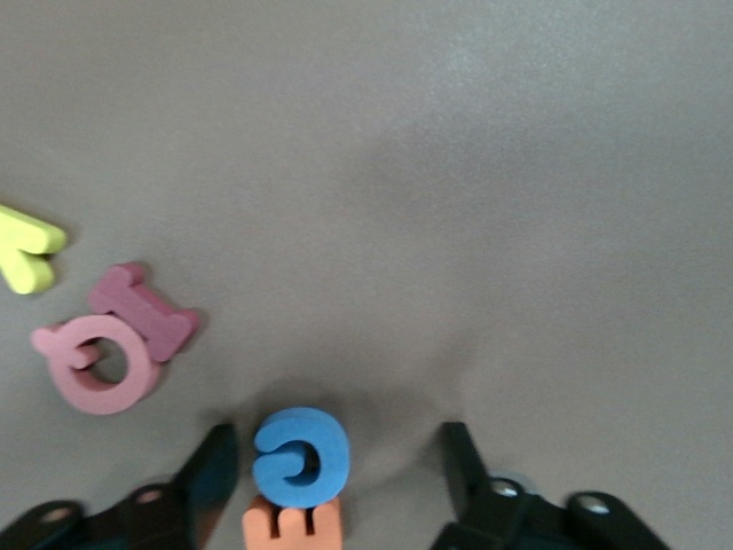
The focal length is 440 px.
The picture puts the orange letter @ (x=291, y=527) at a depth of 14 cm.
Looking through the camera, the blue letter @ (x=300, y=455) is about 14 cm away.
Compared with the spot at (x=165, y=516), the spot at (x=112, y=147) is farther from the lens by 4 cm.
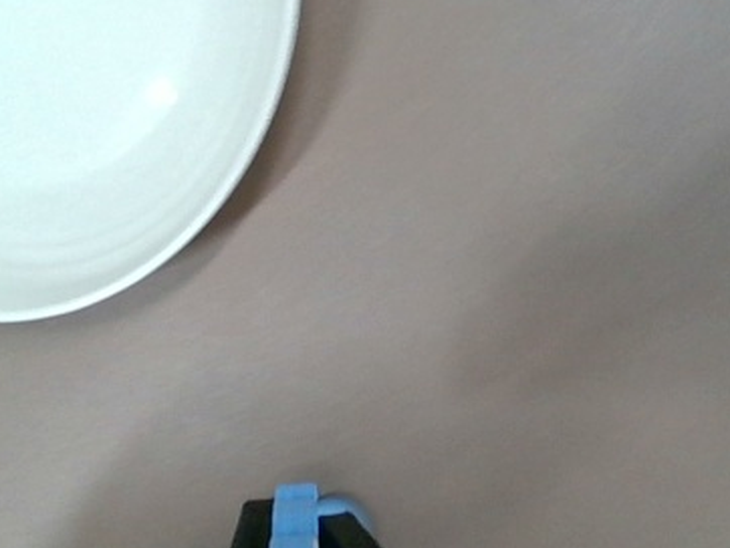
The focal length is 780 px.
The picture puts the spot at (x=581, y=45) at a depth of 21 cm.
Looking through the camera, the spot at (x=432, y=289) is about 23 cm away.
